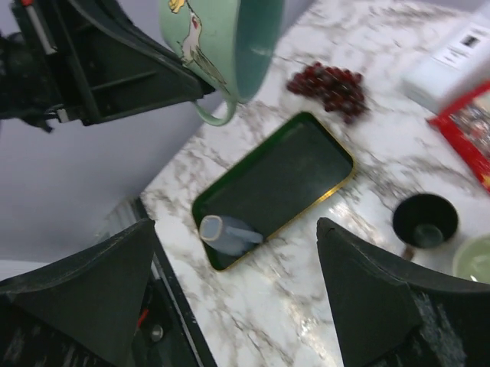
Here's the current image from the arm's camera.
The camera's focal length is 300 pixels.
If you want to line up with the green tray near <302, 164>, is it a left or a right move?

Easy: right.

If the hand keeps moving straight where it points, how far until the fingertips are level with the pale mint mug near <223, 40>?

7.2 cm ahead.

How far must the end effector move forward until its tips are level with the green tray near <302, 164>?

I'd say 30.2 cm.

